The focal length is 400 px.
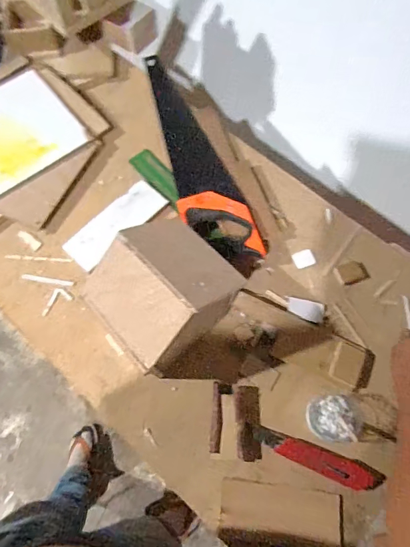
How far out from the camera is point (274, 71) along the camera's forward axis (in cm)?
106.1

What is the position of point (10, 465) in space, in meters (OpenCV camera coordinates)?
(-0.640, 0.631, 1.314)

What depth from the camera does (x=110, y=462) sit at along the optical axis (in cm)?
130.5

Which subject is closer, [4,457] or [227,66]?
[227,66]

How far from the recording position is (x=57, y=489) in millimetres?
1100

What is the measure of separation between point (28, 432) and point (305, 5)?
151.4 cm

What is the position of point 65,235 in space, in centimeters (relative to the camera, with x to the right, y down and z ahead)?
(-24.6, -6.7, 70.4)

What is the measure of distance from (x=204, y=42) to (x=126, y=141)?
52.4 cm

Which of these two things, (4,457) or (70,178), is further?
(4,457)

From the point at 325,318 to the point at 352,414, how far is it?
151 mm

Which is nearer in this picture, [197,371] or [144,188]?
[197,371]

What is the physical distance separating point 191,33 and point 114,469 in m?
1.345

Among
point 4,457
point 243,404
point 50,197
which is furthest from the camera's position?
point 4,457

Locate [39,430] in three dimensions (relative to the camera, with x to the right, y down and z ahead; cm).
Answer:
(-55.7, 52.8, 134.7)

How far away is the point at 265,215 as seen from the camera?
2.346ft

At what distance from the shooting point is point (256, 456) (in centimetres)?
57.8

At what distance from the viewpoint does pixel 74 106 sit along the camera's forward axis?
2.477ft

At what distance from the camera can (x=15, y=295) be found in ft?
2.176

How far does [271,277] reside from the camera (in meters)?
0.684

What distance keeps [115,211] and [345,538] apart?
23.89 inches

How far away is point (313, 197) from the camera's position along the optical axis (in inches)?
29.54

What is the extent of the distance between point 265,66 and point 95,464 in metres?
1.293

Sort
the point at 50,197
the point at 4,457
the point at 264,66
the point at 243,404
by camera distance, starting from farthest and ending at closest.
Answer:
the point at 4,457, the point at 264,66, the point at 50,197, the point at 243,404
